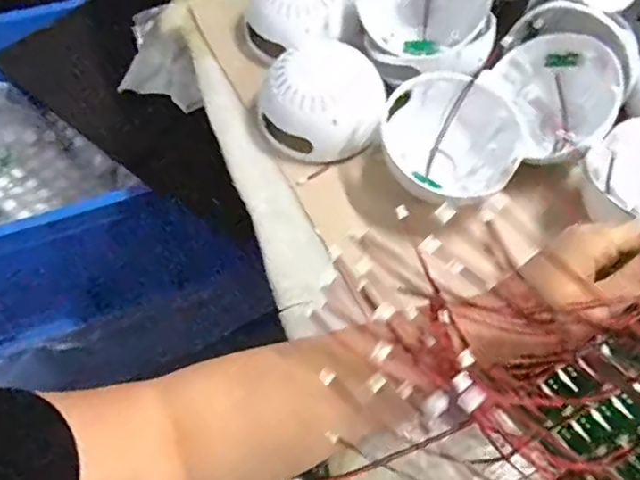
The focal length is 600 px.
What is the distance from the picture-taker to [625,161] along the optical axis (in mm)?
502

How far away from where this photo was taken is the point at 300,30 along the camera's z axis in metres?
0.552

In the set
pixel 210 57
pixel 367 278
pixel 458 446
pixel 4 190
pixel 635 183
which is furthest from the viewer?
pixel 4 190

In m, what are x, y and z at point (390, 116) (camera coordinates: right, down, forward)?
(0.060, -0.105, 0.514)

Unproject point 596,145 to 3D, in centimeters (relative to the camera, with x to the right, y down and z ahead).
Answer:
(22.2, -7.6, 48.4)

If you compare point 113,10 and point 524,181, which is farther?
point 113,10

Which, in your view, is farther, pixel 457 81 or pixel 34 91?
pixel 34 91

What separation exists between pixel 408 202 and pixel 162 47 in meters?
0.455

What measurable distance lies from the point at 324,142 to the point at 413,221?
9.9 cm

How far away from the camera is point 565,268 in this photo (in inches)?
13.84

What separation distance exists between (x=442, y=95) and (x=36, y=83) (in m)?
0.738

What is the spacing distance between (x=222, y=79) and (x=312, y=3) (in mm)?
108

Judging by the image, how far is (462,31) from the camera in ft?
1.712

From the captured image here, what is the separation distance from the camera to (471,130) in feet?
1.688

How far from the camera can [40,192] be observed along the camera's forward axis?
911mm

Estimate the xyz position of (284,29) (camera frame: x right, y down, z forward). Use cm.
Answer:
(-3.3, -19.2, 55.2)

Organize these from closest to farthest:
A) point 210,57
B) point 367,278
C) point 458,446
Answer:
point 367,278 < point 458,446 < point 210,57

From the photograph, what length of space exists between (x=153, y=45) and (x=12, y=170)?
0.320m

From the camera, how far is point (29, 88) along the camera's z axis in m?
0.970

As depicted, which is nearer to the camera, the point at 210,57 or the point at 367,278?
the point at 367,278

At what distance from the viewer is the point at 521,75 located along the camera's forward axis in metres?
0.553

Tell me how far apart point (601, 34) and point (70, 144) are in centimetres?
81.4

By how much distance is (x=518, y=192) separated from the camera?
20.18 inches
